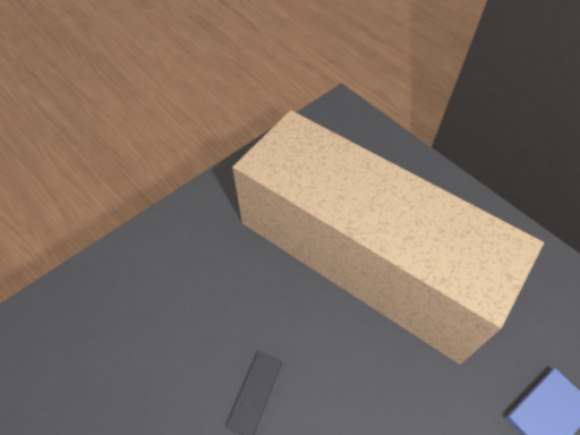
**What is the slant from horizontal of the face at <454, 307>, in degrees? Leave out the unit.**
89

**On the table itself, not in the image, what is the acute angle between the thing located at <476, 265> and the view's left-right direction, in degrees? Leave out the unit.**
36

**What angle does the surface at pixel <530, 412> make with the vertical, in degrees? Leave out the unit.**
90

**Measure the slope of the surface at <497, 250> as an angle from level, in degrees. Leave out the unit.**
0

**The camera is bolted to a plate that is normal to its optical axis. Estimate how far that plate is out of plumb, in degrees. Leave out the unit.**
57

